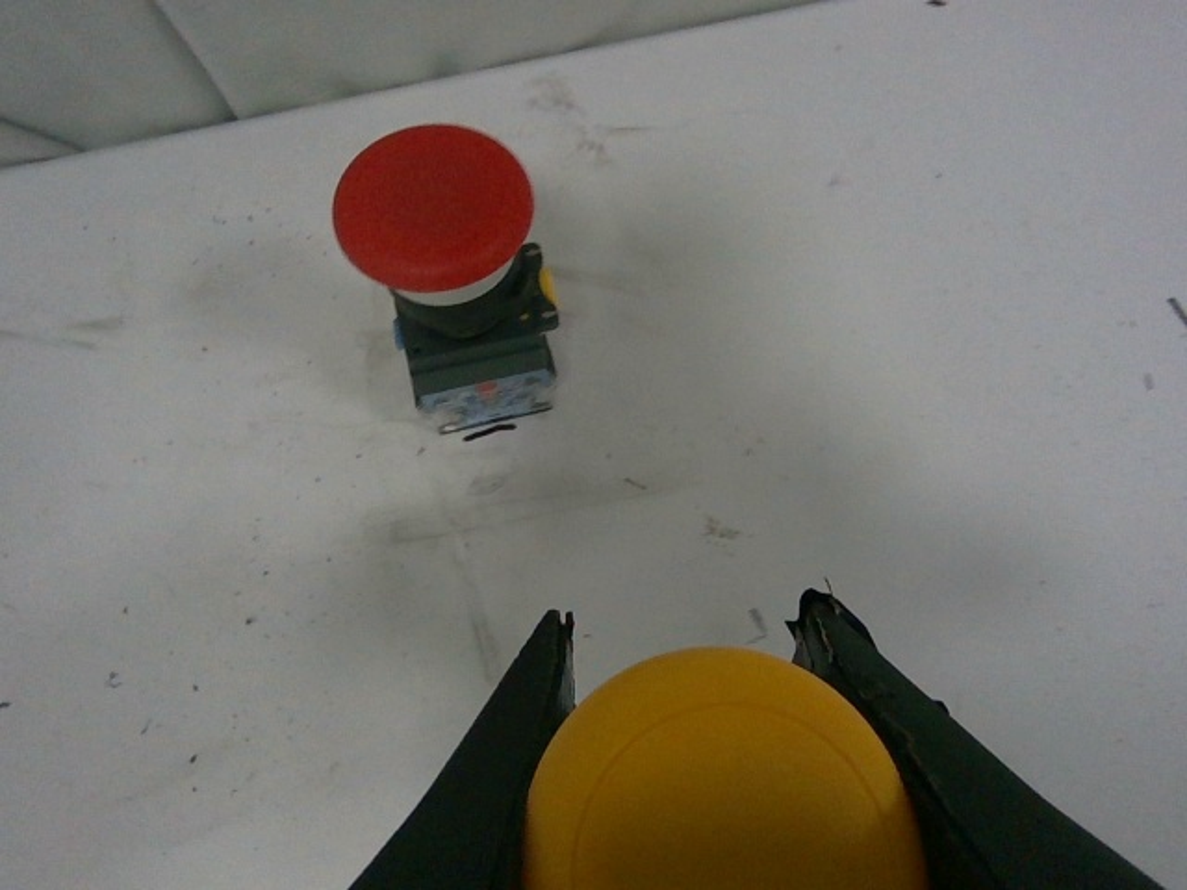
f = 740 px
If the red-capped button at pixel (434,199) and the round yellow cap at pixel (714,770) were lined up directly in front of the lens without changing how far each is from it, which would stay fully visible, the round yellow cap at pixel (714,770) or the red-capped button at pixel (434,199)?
The round yellow cap
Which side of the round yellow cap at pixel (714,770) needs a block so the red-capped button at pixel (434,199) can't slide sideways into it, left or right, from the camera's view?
Left
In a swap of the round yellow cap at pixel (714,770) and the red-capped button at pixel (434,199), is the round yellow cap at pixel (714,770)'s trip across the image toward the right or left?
Left
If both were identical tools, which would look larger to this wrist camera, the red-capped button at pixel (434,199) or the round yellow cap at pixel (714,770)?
The round yellow cap
